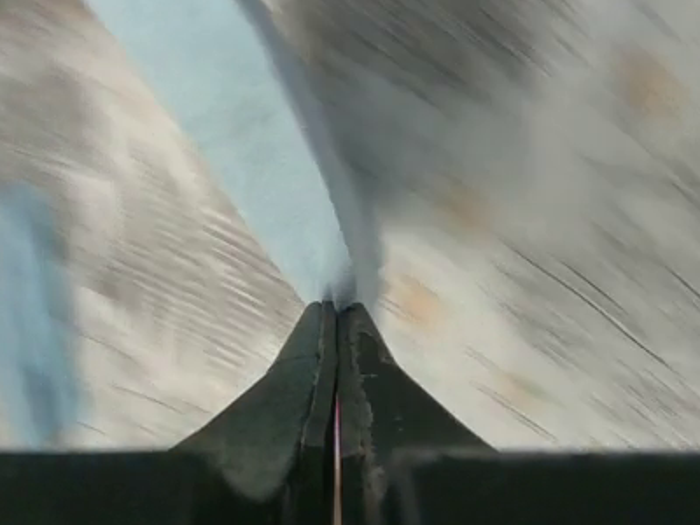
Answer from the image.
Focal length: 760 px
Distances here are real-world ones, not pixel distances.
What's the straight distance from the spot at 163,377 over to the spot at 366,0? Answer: Approximately 19.0 centimetres.
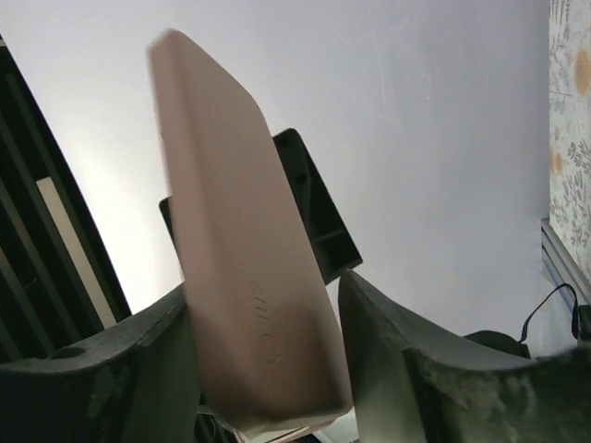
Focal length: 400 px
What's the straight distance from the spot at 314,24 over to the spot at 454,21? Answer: Approximately 19.5 centimetres.
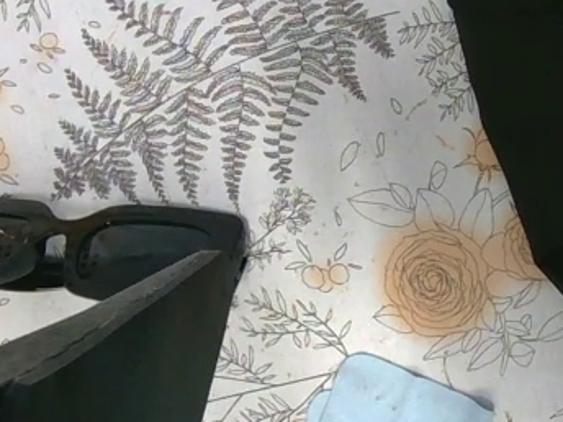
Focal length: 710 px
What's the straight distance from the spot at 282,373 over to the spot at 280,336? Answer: Approximately 1.6 centimetres.
